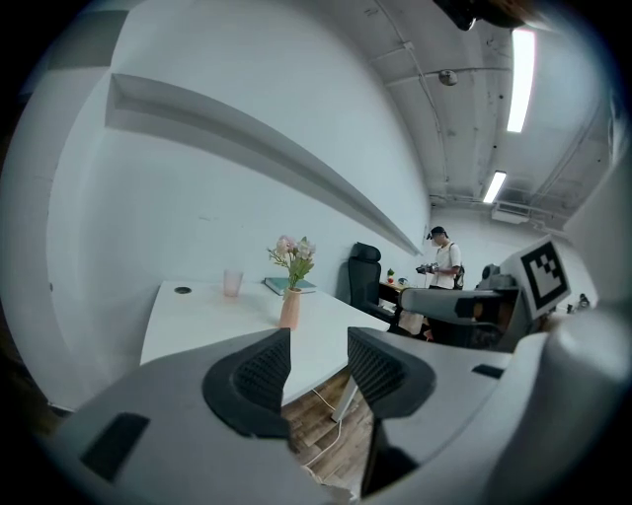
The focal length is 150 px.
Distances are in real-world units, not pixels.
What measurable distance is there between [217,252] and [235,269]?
12.4 cm

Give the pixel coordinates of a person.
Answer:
[444, 265]

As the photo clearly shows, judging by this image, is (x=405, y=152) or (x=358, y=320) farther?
(x=405, y=152)

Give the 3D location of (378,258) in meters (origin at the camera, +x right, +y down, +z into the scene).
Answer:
(0.619, 0.067, 1.446)

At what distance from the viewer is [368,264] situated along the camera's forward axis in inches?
54.58

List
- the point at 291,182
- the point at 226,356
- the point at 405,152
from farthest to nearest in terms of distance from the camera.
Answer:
the point at 405,152 > the point at 291,182 > the point at 226,356

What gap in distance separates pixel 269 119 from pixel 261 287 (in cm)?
79.1

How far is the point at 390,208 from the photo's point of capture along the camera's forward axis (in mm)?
1499

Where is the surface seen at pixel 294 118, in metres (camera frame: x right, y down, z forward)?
(-0.110, -0.648, 0.574)

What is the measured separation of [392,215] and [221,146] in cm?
165.5

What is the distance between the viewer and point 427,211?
345.0 centimetres

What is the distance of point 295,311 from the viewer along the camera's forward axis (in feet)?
1.395

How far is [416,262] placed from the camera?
3.778 m

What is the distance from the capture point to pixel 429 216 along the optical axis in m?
3.837

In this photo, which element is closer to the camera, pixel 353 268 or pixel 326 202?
pixel 326 202

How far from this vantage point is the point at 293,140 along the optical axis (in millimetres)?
603

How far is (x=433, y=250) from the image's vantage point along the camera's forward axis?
13.030ft

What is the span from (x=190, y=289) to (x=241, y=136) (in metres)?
0.732
